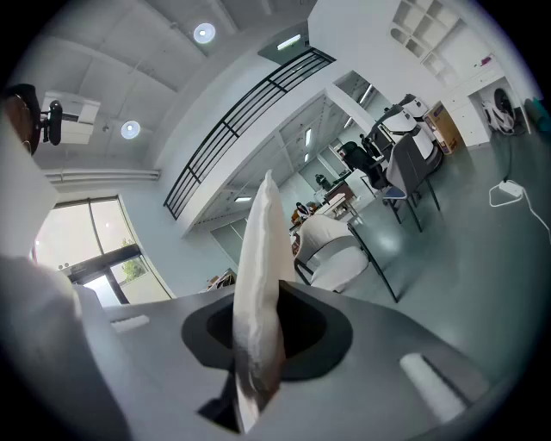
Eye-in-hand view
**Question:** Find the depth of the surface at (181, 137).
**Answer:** Roughly 2.91 m from the viewpoint.

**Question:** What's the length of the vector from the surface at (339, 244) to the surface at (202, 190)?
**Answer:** Looks like 3.14 m.

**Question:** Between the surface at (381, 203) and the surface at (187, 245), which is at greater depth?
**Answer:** Probably the surface at (187, 245).

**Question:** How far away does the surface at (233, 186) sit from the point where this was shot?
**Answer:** Depth: 3.77 m.

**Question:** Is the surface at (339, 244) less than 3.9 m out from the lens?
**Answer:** Yes.

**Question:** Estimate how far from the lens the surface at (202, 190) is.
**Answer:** The surface at (202, 190) sits about 2.91 m away.

